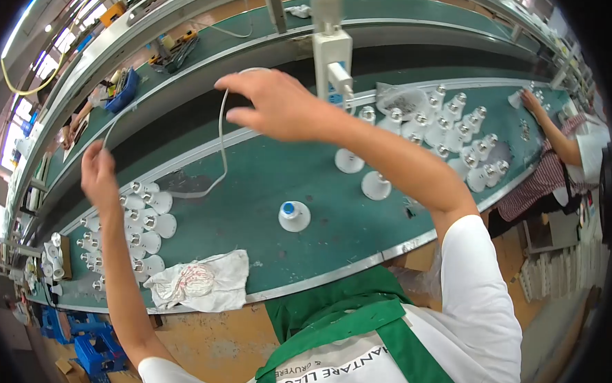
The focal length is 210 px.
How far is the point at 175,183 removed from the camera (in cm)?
51.1

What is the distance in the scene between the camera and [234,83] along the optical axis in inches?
7.77

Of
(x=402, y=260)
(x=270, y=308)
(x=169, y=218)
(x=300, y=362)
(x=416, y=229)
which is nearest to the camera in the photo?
(x=300, y=362)

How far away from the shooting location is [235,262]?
16.44 inches

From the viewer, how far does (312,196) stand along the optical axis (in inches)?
18.39

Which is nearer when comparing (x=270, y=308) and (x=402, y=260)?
(x=270, y=308)

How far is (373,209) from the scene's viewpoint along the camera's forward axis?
1.450 ft

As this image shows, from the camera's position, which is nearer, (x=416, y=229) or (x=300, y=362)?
(x=300, y=362)

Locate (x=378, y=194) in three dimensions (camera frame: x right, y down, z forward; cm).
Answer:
(15.8, 0.7, 44.3)

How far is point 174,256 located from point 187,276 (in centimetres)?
9.1

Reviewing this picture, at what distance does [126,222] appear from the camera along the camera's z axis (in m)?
0.425

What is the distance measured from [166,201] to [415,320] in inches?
23.62

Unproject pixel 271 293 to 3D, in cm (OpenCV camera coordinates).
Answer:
(-6.9, 21.3, 40.1)

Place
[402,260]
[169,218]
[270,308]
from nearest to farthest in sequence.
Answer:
[169,218] < [270,308] < [402,260]

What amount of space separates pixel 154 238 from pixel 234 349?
102.4 cm

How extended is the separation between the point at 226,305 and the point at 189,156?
0.406m

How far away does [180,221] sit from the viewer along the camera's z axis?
47.5 centimetres

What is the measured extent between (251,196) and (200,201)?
140 millimetres

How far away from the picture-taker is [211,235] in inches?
18.12

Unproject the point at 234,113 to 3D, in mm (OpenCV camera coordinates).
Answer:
(-80, -88, 217)

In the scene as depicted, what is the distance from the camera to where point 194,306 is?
386mm

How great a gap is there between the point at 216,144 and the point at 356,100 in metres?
0.400
